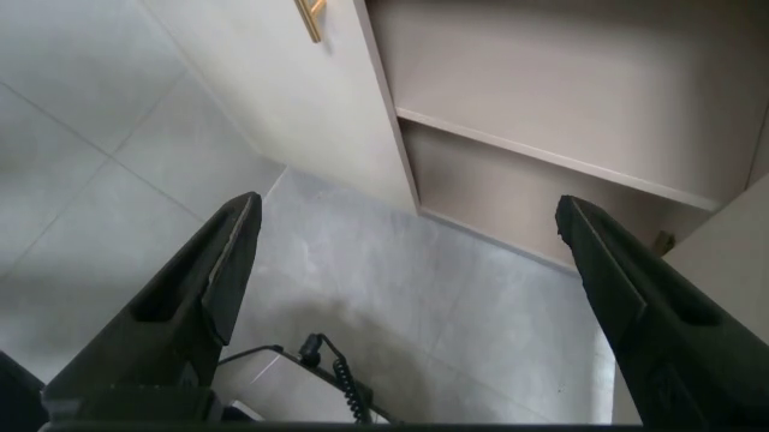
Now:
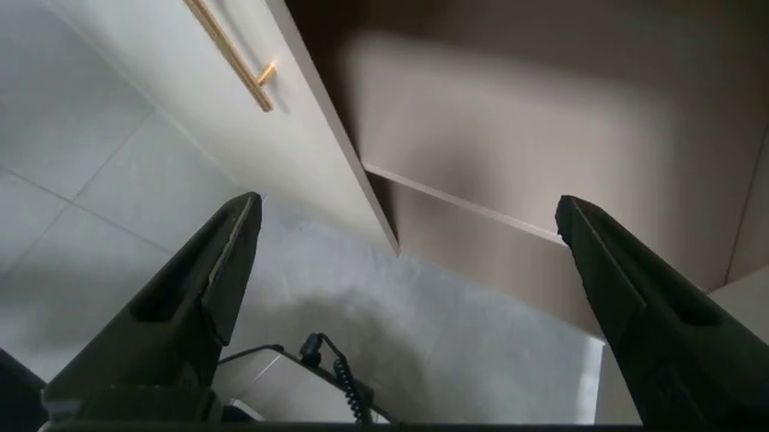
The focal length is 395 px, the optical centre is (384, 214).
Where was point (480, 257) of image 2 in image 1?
[499, 213]
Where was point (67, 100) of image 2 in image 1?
[109, 56]
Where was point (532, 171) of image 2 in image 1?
[557, 109]
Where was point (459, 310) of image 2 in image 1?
[478, 269]
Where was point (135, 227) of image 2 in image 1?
[165, 189]
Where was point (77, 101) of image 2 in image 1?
[118, 58]
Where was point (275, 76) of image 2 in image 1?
[325, 7]
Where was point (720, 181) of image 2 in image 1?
[737, 110]
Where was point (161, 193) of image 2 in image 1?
[190, 157]
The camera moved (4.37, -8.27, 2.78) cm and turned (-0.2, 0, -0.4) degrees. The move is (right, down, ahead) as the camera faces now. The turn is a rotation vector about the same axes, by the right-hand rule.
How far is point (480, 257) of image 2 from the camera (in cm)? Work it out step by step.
Match in image 1: (499, 213)
Lens distortion: small
Without the rotation = (499, 213) rotated by (0.2, 0, 0.4) degrees = (499, 212)
Disparity in y = 212 - 257 = -45 px
Pixels from centre = 212 - 214 = -2 px
Depth = (focal length * move down - pixels from centre * move ahead) / disparity = (395 * (-8.27) - (-2) * 2.78) / (-45) = (-3266.65 - (-5.56)) / (-45) = -3261.09 / (-45) = 72.5 cm
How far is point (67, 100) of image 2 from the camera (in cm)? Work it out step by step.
Match in image 1: (109, 56)
Lens distortion: small
Without the rotation = (109, 56) rotated by (0.2, 0, 0.4) degrees = (110, 52)
Disparity in y = 52 - 100 = -48 px
Pixels from centre = 52 - 214 = -162 px
Depth = (focal length * move down - pixels from centre * move ahead) / disparity = (395 * (-8.27) - (-162) * 2.78) / (-48) = (-3266.65 - (-450.36)) / (-48) = -2816.29 / (-48) = 58.7 cm
